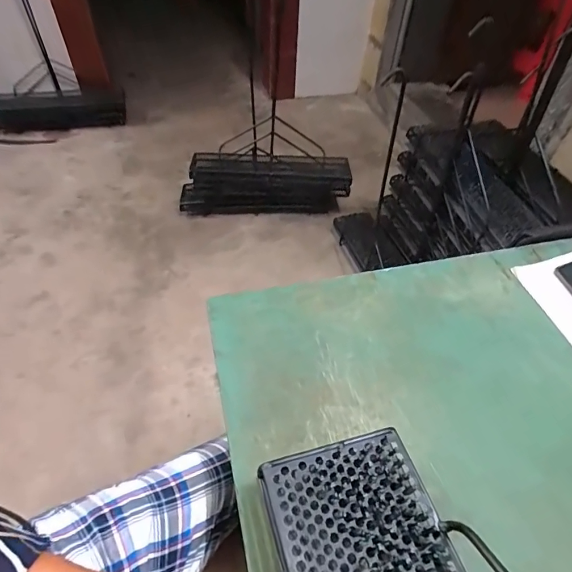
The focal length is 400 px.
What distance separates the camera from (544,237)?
28.62 inches

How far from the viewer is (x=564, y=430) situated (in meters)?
0.504

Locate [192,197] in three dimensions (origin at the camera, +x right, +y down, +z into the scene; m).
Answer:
(-0.389, -0.368, 1.688)

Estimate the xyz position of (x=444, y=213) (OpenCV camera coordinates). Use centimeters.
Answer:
(48.5, -22.2, 124.3)

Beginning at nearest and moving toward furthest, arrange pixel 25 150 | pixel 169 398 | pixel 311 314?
pixel 311 314 < pixel 169 398 < pixel 25 150

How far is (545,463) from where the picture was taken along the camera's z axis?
478mm

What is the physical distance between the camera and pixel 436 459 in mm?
479

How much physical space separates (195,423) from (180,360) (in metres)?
0.221

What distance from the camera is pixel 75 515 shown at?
462mm

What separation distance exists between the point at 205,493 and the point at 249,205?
1.333 metres

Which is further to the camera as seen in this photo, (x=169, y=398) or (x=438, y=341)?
(x=169, y=398)

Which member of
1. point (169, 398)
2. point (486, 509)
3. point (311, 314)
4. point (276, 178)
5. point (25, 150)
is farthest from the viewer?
point (25, 150)

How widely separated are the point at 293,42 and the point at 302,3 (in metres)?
0.191

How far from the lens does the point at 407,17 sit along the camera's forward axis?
207.3 cm

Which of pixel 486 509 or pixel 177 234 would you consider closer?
pixel 486 509

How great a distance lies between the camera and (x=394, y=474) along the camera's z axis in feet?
1.270

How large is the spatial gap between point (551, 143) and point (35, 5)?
2477mm

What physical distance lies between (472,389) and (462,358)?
4.8 cm

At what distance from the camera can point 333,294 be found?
24.04 inches

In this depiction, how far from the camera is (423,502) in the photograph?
0.373 m

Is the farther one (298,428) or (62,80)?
(62,80)

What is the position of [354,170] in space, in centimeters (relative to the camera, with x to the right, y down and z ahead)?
(35.5, -60.0, 210.4)

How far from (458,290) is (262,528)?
17.73 inches
